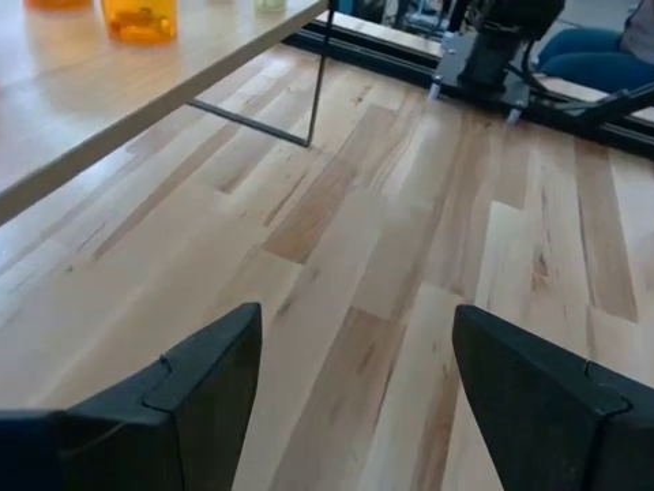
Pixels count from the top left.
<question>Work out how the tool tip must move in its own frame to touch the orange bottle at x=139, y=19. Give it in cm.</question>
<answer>Left 11.3 centimeters, up 9.2 centimeters, forward 17.1 centimeters</answer>
